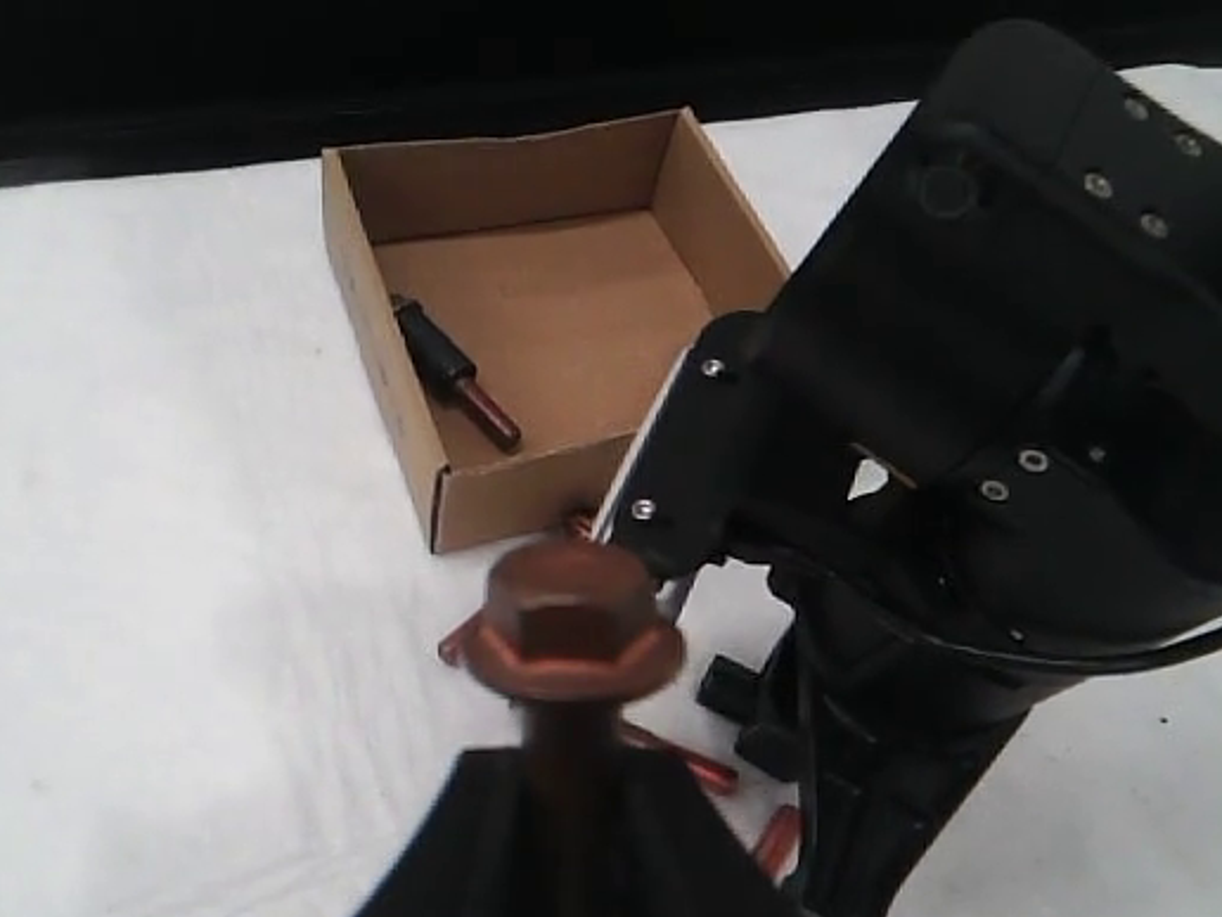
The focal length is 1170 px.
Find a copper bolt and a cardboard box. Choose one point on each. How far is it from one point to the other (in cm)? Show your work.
Copper bolt: pixel (777, 842), depth ≈ 35.5 cm
Cardboard box: pixel (571, 254), depth ≈ 48.7 cm
Difference across the image ≈ 21.6 cm
Depth difference = 48.7 - 35.5 = 13.2 cm
Straight-line distance = sqrt(difference across the image^2 + depth difference^2) = sqrt(21.6^2 + 13.2^2) = 25.3 cm
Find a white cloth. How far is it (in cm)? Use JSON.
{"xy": [131, 712], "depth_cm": 35.4}
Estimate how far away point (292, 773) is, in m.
0.350
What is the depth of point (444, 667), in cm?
37.6
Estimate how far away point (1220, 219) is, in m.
0.190
